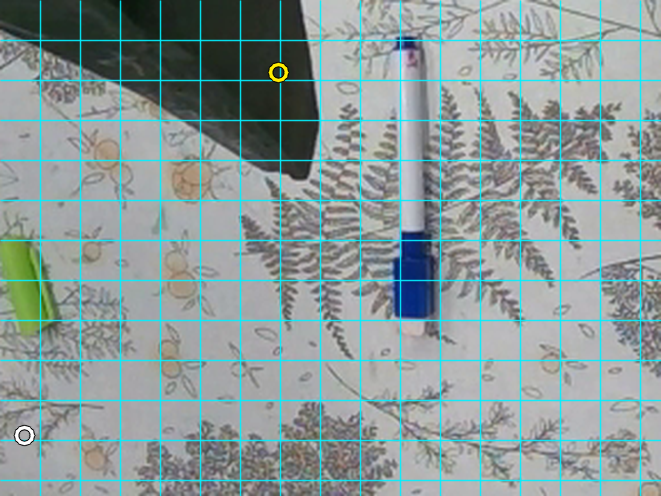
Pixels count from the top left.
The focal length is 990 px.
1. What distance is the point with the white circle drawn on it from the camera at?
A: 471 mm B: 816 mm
A
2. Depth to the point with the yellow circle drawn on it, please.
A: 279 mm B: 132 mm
B
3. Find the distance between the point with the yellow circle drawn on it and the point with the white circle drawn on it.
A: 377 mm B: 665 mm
A
